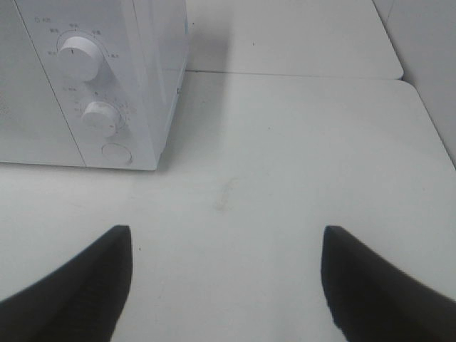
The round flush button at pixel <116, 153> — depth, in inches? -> Approximately 17.1 inches.
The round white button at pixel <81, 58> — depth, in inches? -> Approximately 12.7 inches.
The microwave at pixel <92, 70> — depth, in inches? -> Approximately 13.1 inches.
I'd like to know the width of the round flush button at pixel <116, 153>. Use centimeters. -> Around 3.7 centimeters, I'd say.
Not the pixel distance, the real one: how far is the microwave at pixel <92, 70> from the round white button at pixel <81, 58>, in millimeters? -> That's roughly 14 millimeters.
